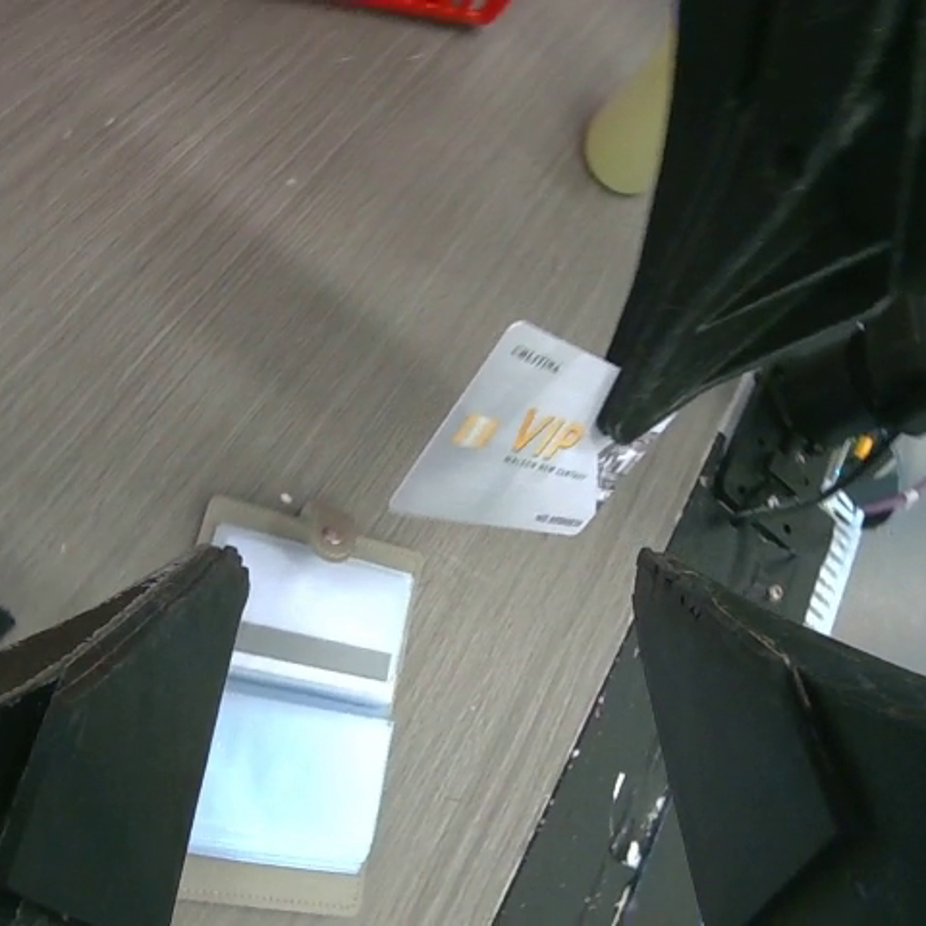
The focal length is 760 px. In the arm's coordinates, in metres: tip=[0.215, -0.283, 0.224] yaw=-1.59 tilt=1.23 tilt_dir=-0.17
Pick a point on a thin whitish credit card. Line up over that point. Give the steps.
Thin whitish credit card: pixel (519, 458)
Where the gripper would land: (260, 647)
Offset right in the picture ≈ 0.033 m
Offset up in the picture ≈ 0.034 m
Picture right, in the arm's axes = (cos(yaw), sin(yaw)) = (cos(-1.59), sin(-1.59)) = (-0.019, -1.000)
Picture up, in the arm's axes = (-sin(yaw), cos(yaw)) = (1.000, -0.019)
Move = offset right × picture right + offset up × picture up = 0.033 × (-0.019, -1.000) + 0.034 × (1.000, -0.019) = (0.033, -0.034) m
Goal = tip + move = (0.215, -0.283) + (0.033, -0.034) = (0.248, -0.317) m
Length of the move = √(0.033² + (-0.034)²) = 0.047 m
Lined up already (within 0.02 m)? 0.047 ≥ 0.02, so no
